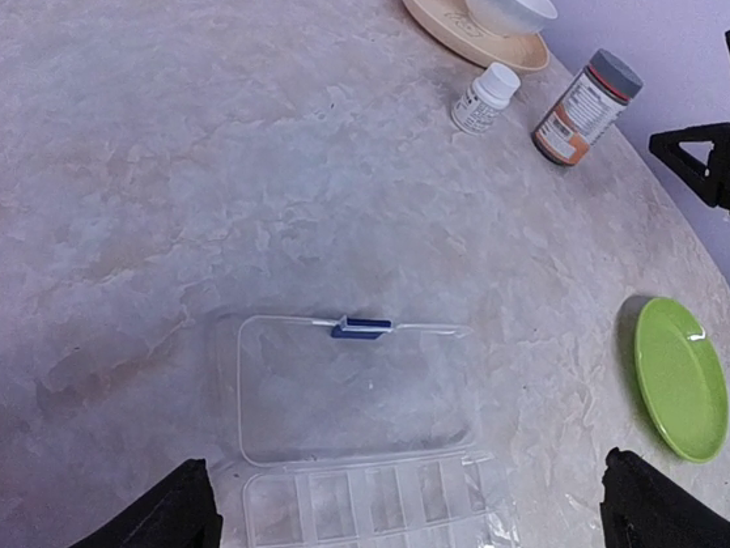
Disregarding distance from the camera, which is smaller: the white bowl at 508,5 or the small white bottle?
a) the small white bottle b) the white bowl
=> a
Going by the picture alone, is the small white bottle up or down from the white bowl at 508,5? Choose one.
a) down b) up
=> a
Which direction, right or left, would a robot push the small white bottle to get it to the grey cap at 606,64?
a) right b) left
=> a
